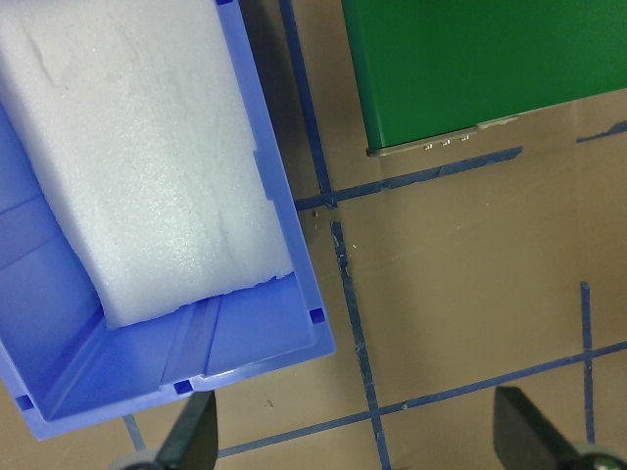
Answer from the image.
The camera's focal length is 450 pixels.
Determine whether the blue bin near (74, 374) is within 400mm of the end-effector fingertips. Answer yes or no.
yes
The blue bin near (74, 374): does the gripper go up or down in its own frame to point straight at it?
down
